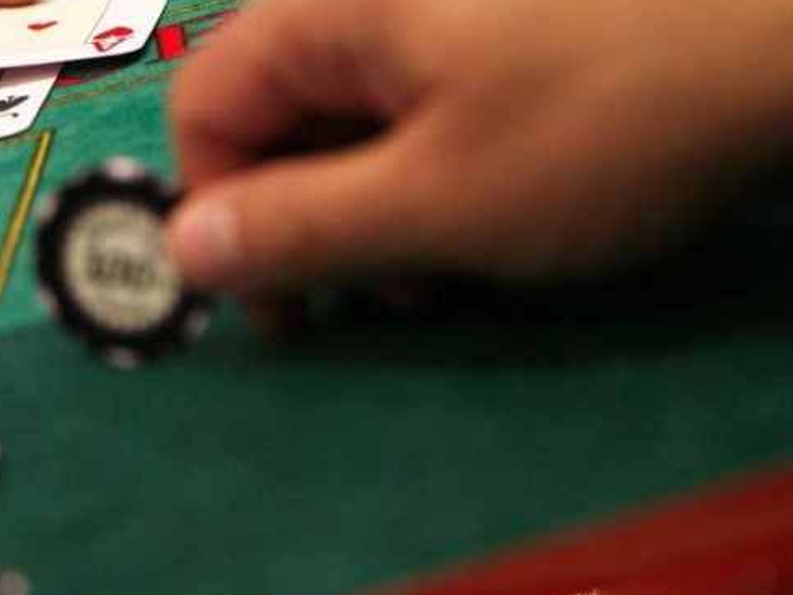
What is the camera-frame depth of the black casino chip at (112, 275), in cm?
109.1
